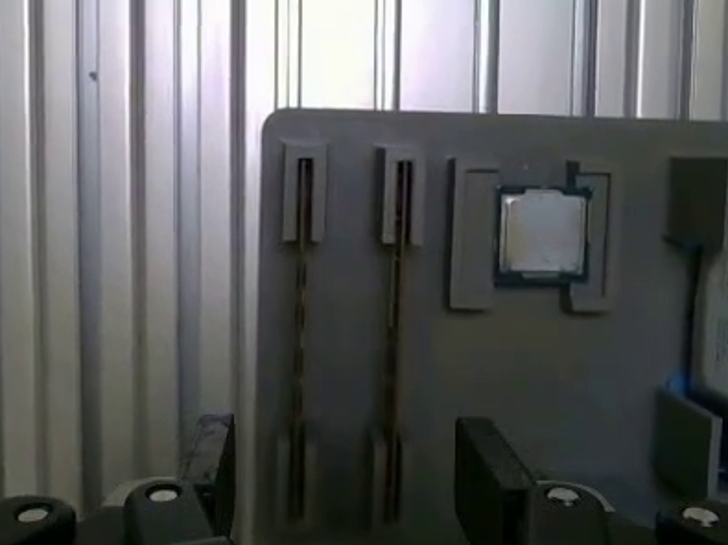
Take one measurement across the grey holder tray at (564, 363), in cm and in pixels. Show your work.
Real size ≈ 16.5 cm
Edges: (259, 365), (673, 374)
Size in pixels = √((673 − 259)² + (374 − 365)²) = 414 px
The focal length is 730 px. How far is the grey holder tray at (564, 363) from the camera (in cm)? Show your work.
Depth = focal length × real size / size in pixels = 730 × 16.5 / 414 = 29.1 cm
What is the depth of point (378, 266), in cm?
28.3
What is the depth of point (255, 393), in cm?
29.3
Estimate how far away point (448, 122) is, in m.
0.282
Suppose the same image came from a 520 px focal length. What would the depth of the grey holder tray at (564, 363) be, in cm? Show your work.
Depth = focal length × real size / size in pixels = 520 × 16.5 / 414 = 20.7 cm
